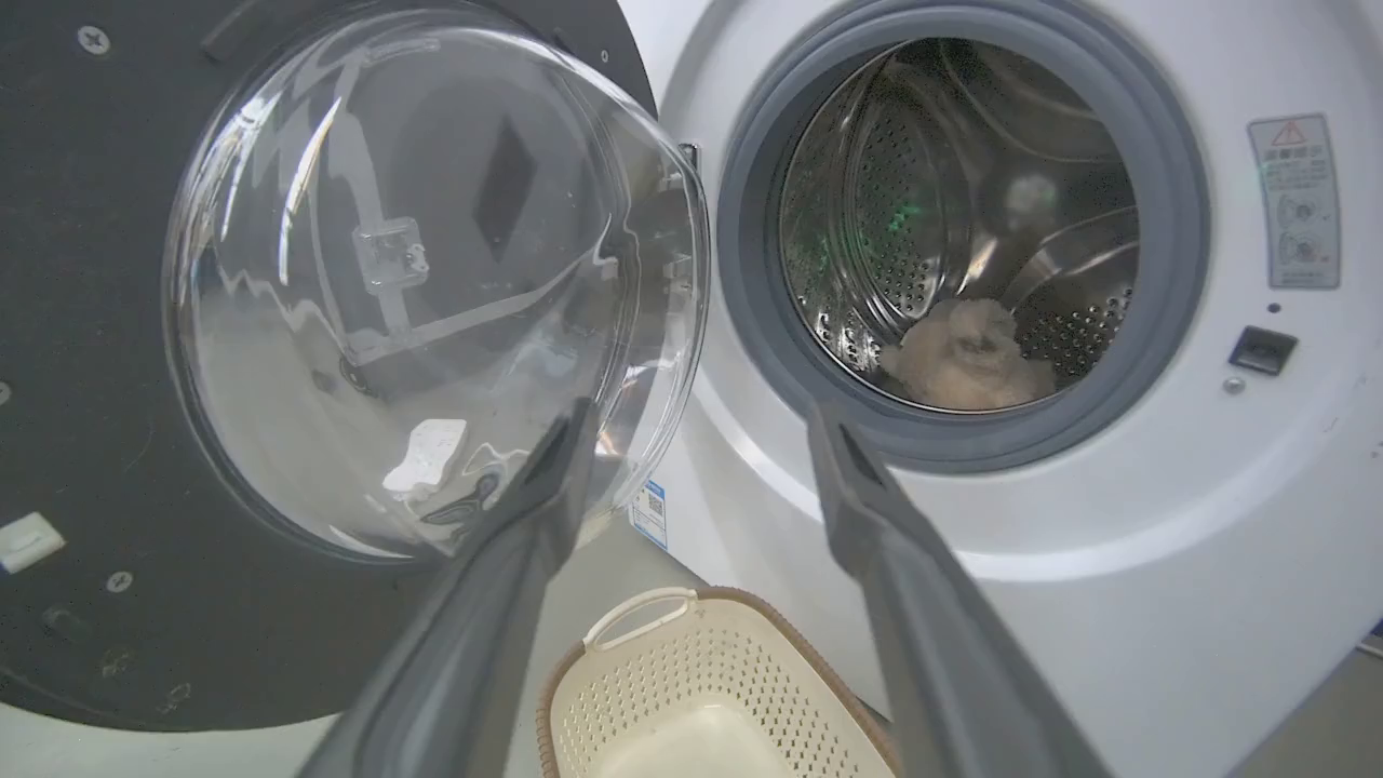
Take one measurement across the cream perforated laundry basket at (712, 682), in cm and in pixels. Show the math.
Actual size ≈ 24.9 cm
Endpoints: (549, 682), (842, 682)
Size in pixels = 842 − 549 = 293 px
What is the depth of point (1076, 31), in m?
0.263
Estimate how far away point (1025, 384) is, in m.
0.500
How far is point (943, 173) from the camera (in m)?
0.674
